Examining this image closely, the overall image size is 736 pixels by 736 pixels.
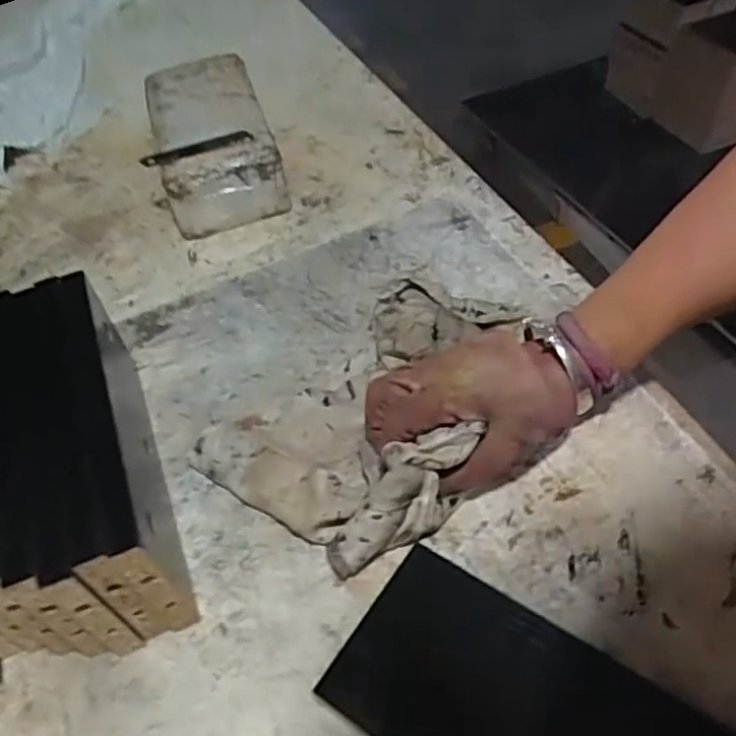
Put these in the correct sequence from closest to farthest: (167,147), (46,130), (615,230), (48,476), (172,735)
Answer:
(172,735) < (48,476) < (167,147) < (46,130) < (615,230)

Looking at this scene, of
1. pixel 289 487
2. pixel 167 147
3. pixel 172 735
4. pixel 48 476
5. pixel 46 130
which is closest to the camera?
pixel 172 735

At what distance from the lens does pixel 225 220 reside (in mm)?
619

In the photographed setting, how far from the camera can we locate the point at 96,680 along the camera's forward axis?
364mm

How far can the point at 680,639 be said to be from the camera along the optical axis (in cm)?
34.7

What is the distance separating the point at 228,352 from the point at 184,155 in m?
0.207

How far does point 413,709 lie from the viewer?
12.72 inches

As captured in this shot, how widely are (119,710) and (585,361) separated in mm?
313

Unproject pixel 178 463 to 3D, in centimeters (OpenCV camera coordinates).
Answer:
(-12.4, 6.2, 44.8)

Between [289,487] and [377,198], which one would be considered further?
[377,198]

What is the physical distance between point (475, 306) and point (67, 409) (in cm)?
29.5

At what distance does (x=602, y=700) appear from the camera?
1.026 feet

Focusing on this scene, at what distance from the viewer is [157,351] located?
522 millimetres

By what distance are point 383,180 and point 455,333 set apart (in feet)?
0.800

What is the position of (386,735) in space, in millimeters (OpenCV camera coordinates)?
(9, 169, 316)

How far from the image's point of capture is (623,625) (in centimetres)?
35.3

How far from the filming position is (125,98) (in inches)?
34.57

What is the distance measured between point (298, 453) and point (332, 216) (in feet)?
0.906

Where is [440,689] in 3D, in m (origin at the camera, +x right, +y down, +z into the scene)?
(0.035, 0.154, 0.328)

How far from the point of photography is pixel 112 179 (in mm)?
717

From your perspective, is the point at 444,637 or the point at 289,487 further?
the point at 289,487

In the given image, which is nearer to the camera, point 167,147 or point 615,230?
point 167,147

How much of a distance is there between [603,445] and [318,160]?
42.5 cm
